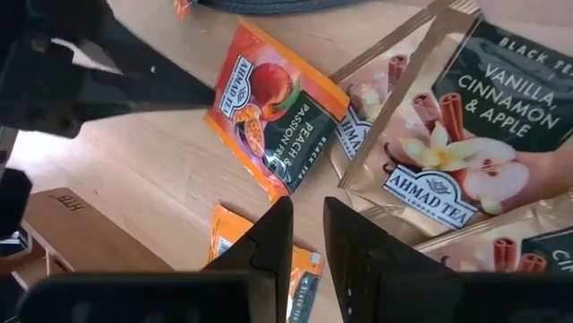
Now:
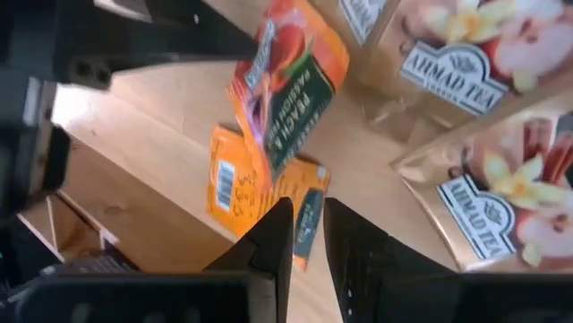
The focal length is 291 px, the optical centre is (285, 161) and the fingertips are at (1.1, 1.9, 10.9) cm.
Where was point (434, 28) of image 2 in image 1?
[412, 156]
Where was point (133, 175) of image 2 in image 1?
[132, 236]
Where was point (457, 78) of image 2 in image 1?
[433, 197]
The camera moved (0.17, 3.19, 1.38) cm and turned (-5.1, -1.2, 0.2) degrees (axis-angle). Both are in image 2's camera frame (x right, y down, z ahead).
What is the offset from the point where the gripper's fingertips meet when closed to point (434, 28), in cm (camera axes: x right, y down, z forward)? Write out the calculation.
In image 1: (412, 156)
Lens distortion: small
Without the rotation = (412, 156) rotated by (5.1, 1.2, -0.2) degrees = (420, 129)
Shift in y = 129 - 28 = 101 px
Pixels from centre = 129 - 161 = -32 px
Depth = (focal length * move down - pixels from centre * move ahead) / shift = (291 * 3.19 - (-32) * 1.38) / 101 = (928.29 - (-44.16)) / 101 = 972.45 / 101 = 9.6 cm
Right of the camera = (x - centre x) * depth / focal length = (434 - 285) * 9.6 / 291 = 4.9 cm
Down from the camera = (y - centre y) * depth / focal length = (28 - 161) * 9.6 / 291 = -4.4 cm
Offset = (right, down, depth) - fingertips = (4.9, -4.4, 9.6) - (1.1, 1.9, 10.9) = (3.8, -6.3, -1.3) cm
Would closing now pinch that exact spot? no
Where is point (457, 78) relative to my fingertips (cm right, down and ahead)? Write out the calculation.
In image 1: (433, 197)
Lens distortion: small
Without the rotation = (433, 197) rotated by (5.1, 1.2, -0.2) degrees = (440, 171)
Shift in y = 171 - 78 = 93 px
Pixels from centre = 171 - 161 = 10 px
Depth = (focal length * move down - pixels from centre * move ahead) / shift = (291 * 3.19 - 10 * 1.38) / 93 = (928.29 - 13.8) / 93 = 914.49 / 93 = 9.8 cm
Right of the camera = (x - centre x) * depth / focal length = (457 - 285) * 9.8 / 291 = 5.8 cm
Down from the camera = (y - centre y) * depth / focal length = (78 - 161) * 9.8 / 291 = -2.8 cm
Offset = (right, down, depth) - fingertips = (5.8, -2.8, 9.8) - (1.1, 1.9, 10.9) = (4.7, -4.7, -1.1) cm
Would closing now pinch that exact spot? no
